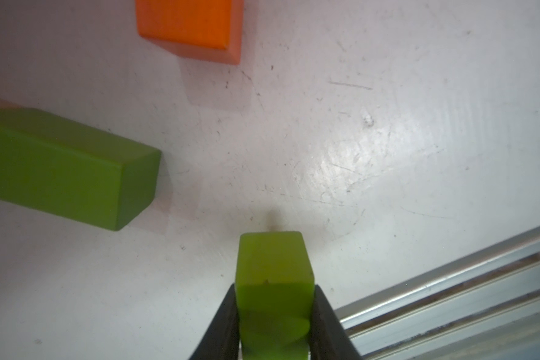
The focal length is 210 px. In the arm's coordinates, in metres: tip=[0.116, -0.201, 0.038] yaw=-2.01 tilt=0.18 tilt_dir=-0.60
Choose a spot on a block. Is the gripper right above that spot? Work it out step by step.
Block: at (274, 263)
Where the gripper would land: (271, 296)
Gap right in the image ≈ 0.001 m
Gap up in the image ≈ 0.023 m
Image right, in the arm's axes = (cos(yaw), sin(yaw)) = (cos(-2.01), sin(-2.01)) = (-0.425, -0.905)
Image up, in the arm's axes = (-sin(yaw), cos(yaw)) = (0.905, -0.425)
Move = gap right × image right + gap up × image up = 0.001 × (-0.425, -0.905) + 0.023 × (0.905, -0.425) = (0.020, -0.011) m
New position = tip + move = (0.116, -0.201) + (0.020, -0.011) = (0.136, -0.212) m
Length of the move = √(0.020² + (-0.011)²) = 0.023 m
Lined up (within 0.02 m)? 0.023 ≥ 0.02, so no
